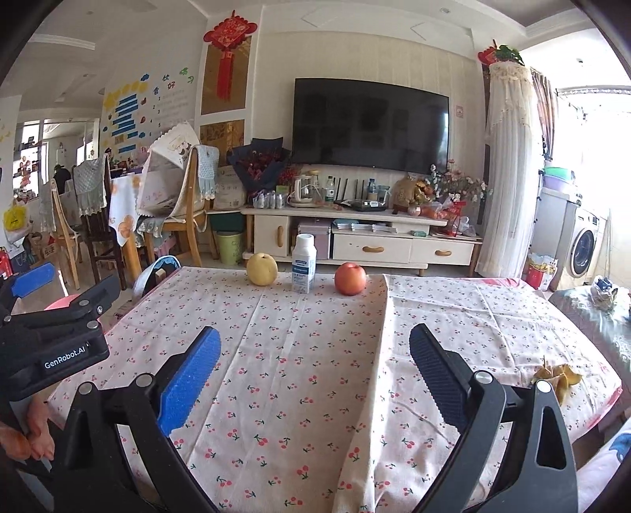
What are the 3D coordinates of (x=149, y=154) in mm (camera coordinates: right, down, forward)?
(-989, -631, 1075)

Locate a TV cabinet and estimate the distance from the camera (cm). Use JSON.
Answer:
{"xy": [355, 236], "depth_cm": 160.4}

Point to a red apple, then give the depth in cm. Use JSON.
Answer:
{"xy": [350, 279], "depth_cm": 55.6}

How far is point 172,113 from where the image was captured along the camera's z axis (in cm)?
161.1

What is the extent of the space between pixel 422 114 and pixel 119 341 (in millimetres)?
2089

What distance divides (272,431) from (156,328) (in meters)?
0.319

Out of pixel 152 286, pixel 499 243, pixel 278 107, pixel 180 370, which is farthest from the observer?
pixel 278 107

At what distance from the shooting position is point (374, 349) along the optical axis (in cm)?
39.6

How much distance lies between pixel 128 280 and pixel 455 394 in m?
1.900

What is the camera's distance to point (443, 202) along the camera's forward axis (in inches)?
63.35

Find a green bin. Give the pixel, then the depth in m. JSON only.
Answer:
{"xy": [230, 246], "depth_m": 1.737}

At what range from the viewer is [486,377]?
0.063m

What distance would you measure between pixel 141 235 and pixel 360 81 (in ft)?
6.406

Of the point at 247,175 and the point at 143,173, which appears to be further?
the point at 247,175

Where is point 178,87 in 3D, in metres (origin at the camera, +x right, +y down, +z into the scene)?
(-1.258, -1.575, 1.512)

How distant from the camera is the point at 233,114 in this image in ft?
5.258

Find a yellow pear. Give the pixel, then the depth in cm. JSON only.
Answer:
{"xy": [262, 269], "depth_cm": 57.5}

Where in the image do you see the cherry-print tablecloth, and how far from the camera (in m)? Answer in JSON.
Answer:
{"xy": [308, 355], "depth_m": 0.381}

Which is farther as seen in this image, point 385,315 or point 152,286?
point 152,286

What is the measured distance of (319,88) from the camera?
146.8cm

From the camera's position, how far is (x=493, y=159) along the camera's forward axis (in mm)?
1393

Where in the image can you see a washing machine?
(583, 248)

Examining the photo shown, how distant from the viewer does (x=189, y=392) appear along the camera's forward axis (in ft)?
0.242
